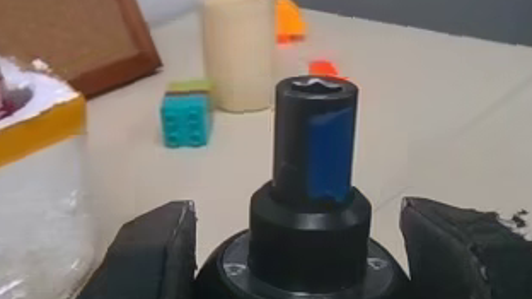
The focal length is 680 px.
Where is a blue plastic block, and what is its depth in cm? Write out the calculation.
Position in the image: (185, 111)
Edges: (185, 94), (185, 146)
Size in pixels = 146 − 94 = 52 px
True size ≈ 3.7 cm
Distance from the camera = focal length × true size ÷ size in pixels = 680 × 3.7 ÷ 52 = 48.4 cm
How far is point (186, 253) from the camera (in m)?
0.087
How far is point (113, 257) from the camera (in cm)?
7.9
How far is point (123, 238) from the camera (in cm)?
8.4
